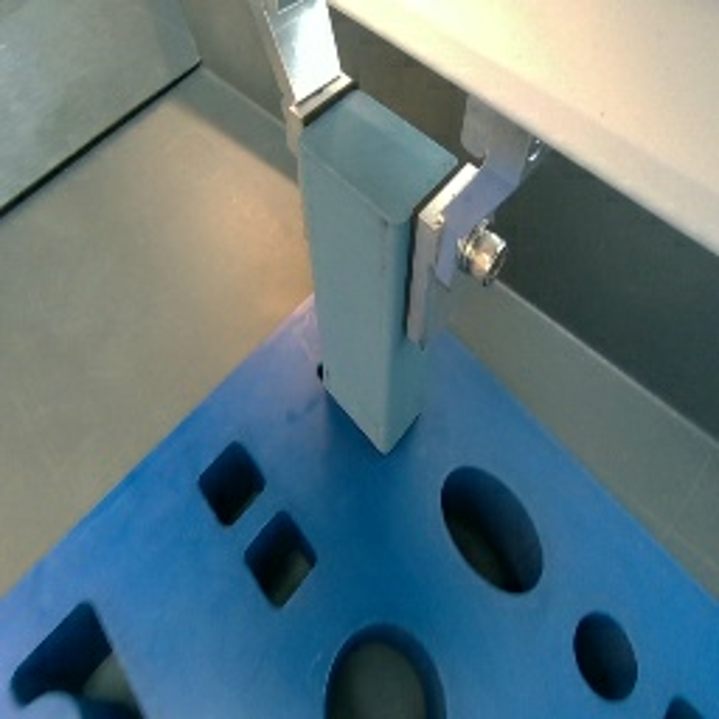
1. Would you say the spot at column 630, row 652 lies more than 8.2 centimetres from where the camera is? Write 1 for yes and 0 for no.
1
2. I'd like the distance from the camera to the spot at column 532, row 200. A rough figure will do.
26 centimetres
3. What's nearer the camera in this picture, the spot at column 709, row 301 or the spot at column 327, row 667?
The spot at column 327, row 667
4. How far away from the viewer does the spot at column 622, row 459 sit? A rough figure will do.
24 centimetres
